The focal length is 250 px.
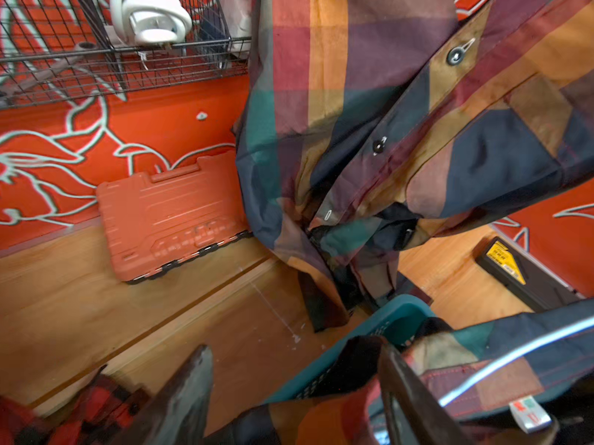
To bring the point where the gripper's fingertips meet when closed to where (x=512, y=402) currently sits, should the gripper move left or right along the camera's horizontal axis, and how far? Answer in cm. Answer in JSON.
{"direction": "right", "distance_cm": 13.8}

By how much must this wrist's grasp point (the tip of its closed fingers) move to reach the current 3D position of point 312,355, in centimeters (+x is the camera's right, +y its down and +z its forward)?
(2.4, 14.5, 29.6)

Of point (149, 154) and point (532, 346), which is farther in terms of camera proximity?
point (149, 154)

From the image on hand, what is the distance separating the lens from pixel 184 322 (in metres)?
0.38

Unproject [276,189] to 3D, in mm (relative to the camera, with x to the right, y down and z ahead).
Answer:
(-29, -46, 370)

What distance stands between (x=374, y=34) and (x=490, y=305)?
0.51 m

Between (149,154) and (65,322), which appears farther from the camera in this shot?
(149,154)

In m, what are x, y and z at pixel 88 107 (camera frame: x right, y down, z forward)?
(-0.316, -0.164, 0.374)

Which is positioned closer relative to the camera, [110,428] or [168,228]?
[110,428]

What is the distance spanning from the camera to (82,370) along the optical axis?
340 millimetres

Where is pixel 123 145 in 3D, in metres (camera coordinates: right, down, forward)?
(-0.307, -0.129, 0.438)

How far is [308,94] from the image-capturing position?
0.24 meters

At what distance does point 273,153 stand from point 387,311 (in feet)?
0.80

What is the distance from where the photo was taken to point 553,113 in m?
0.18

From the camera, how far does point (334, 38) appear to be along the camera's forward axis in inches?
8.83

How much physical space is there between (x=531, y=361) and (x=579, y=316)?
46mm

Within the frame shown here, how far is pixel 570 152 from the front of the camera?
7.00 inches

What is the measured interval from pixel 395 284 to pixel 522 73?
0.34 metres

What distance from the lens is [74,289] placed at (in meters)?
0.40

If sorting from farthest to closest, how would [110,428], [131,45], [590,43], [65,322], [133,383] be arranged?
1. [65,322]
2. [133,383]
3. [110,428]
4. [131,45]
5. [590,43]

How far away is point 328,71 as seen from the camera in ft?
0.76

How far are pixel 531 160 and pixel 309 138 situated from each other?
0.21 metres

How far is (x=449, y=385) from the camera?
149mm

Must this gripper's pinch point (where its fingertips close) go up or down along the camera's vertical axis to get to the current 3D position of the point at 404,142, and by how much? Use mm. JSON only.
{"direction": "up", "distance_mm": 119}

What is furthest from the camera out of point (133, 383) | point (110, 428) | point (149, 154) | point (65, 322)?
point (149, 154)

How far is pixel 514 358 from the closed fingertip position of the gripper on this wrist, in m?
0.16

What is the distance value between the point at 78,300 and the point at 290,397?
356 mm
